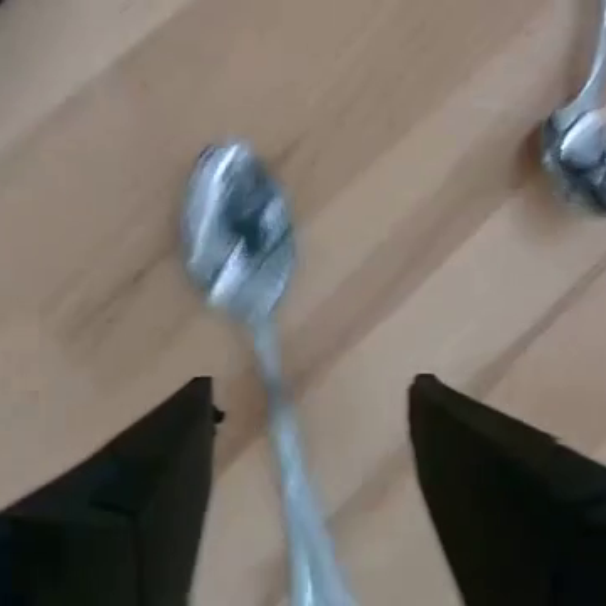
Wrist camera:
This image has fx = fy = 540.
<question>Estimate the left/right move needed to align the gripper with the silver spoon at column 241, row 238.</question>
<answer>1.6 centimetres left.</answer>
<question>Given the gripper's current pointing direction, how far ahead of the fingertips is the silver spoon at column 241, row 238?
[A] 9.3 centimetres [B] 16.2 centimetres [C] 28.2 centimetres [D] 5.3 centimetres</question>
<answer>[A]</answer>
